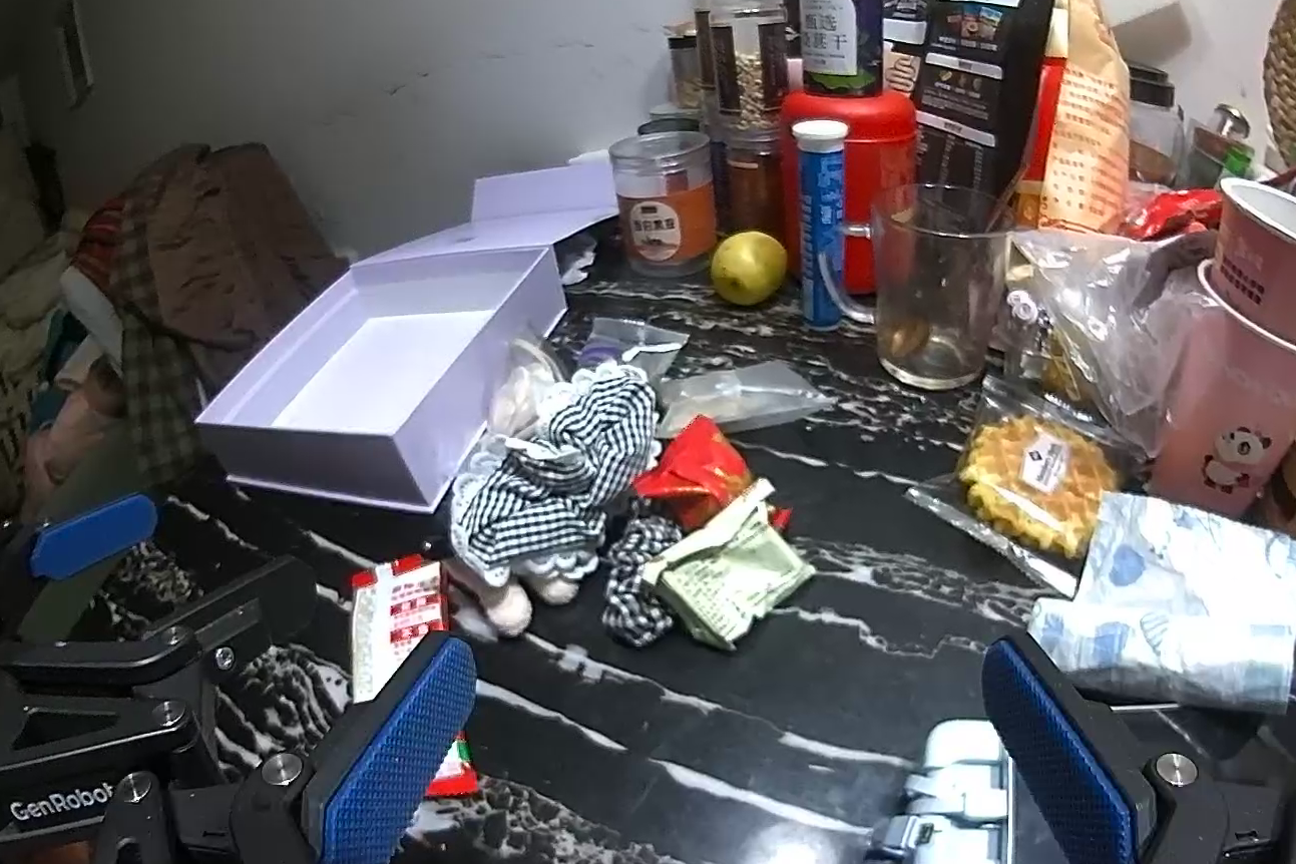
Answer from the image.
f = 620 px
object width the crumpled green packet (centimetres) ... 5.5
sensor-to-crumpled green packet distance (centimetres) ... 25.9
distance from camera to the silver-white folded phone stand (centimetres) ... 16.5
